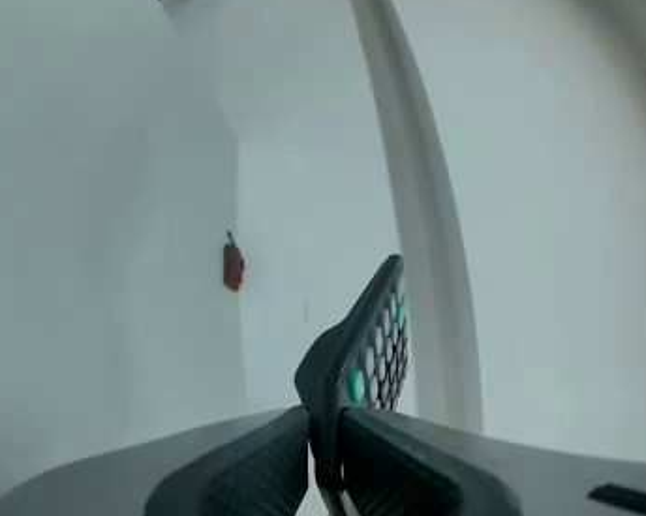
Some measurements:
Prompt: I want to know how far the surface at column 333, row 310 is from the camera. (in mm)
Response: ~786 millimetres

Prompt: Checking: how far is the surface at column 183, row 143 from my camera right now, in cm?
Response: ~55.2 centimetres

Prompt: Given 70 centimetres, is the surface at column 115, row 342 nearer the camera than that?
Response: yes

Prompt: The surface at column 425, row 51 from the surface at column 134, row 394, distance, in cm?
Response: ~110.7 centimetres

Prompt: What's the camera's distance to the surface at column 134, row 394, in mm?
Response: ~343 millimetres

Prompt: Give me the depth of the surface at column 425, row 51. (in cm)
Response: ~75.1 centimetres

